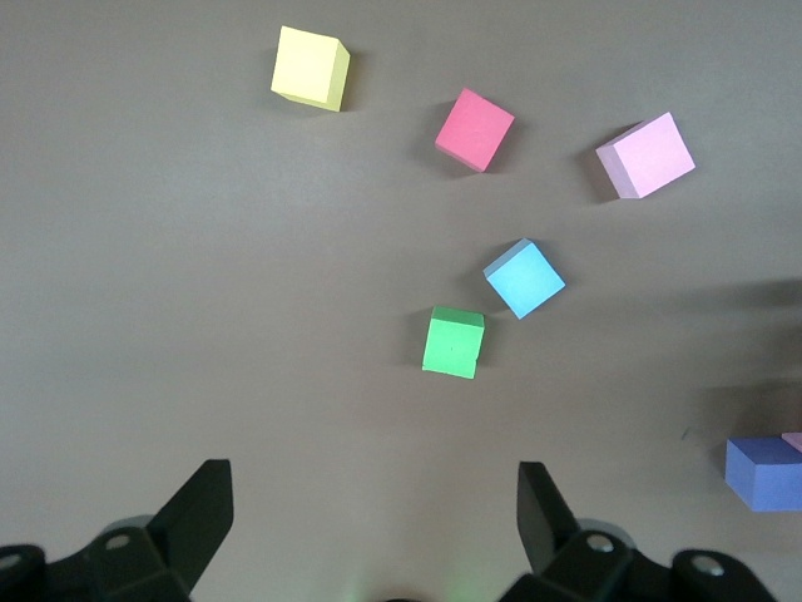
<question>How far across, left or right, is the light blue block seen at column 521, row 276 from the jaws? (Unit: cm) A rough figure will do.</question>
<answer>right by 13</answer>
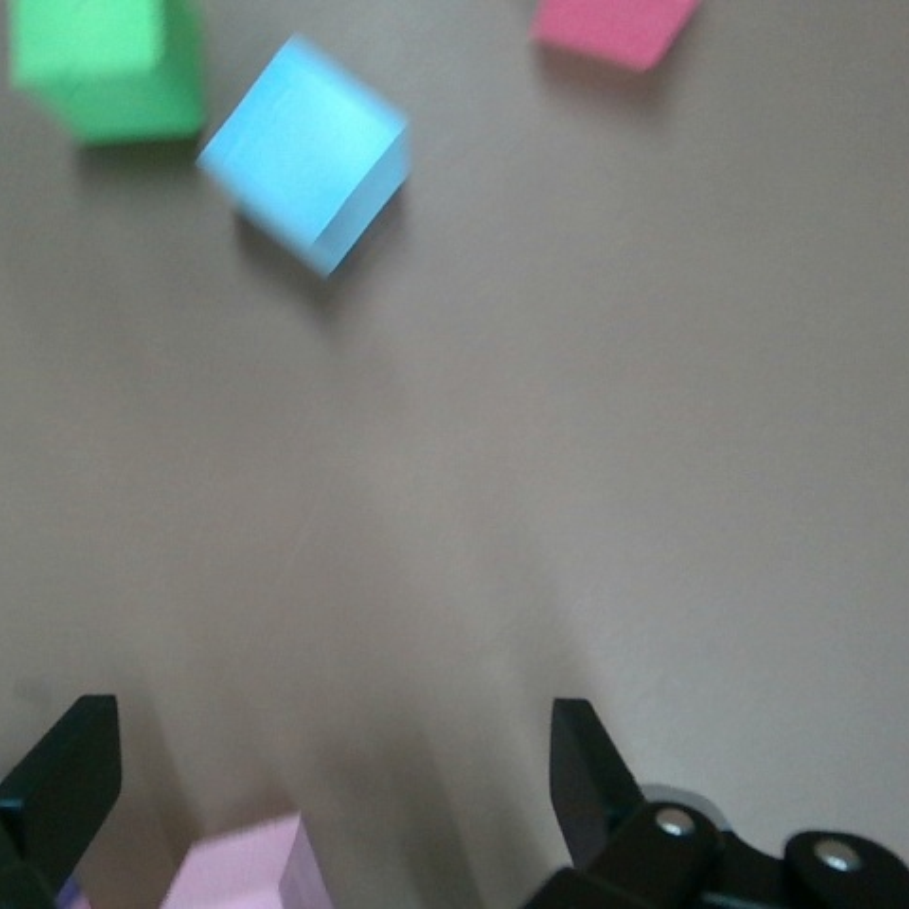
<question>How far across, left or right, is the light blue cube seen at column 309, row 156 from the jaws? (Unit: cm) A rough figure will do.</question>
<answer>left by 2</answer>
